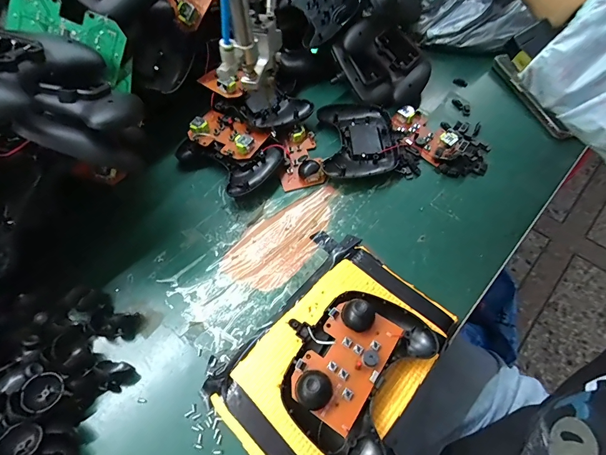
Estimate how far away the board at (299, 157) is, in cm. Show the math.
Opposite edges: (302, 125), (302, 188)
True size ≈ 7.5 cm
Size in pixels = 188 − 125 = 63 px
Focal length ≈ 350 px
Distance from the camera = focal length × true size ÷ size in pixels = 350 × 7.5 ÷ 63 = 41.7 cm
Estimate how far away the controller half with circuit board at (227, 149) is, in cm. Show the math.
Opposite edges: (190, 122), (274, 174)
True size ≈ 11.6 cm
Size in pixels = √((274 − 190)² + (174 − 122)²) = 99 px
Distance from the camera = focal length × true size ÷ size in pixels = 350 × 11.6 ÷ 99 = 41.0 cm
